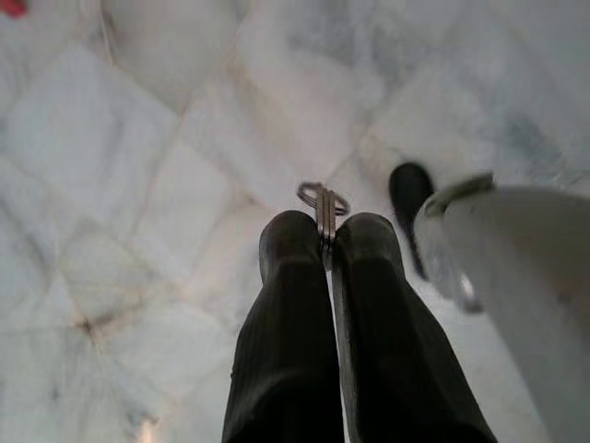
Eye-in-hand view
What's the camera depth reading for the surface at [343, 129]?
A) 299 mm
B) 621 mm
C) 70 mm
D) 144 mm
B
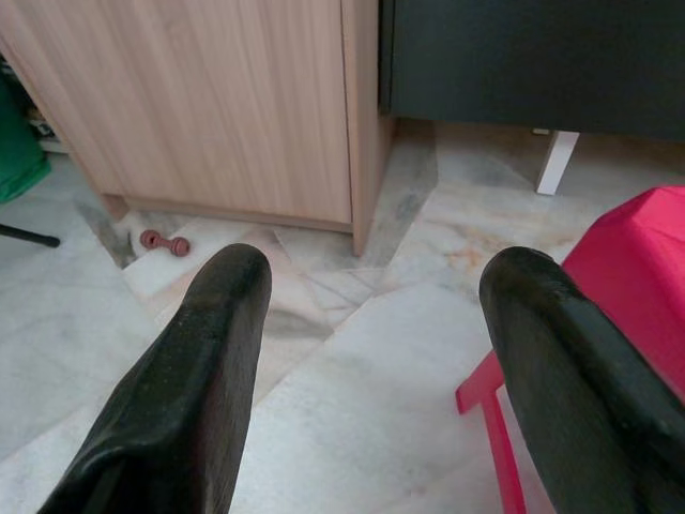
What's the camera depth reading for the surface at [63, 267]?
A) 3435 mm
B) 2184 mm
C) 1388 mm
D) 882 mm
D
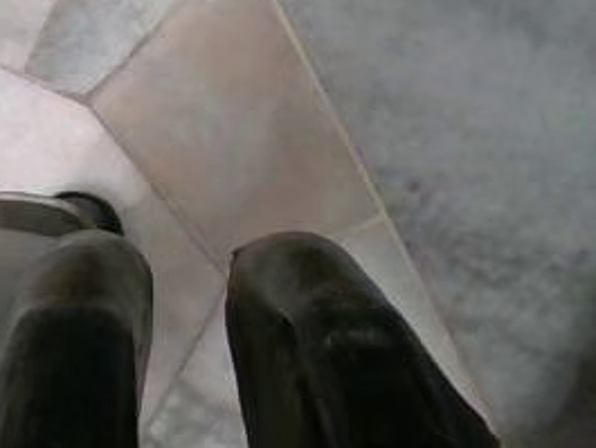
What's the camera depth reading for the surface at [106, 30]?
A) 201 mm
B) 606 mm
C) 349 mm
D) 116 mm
B
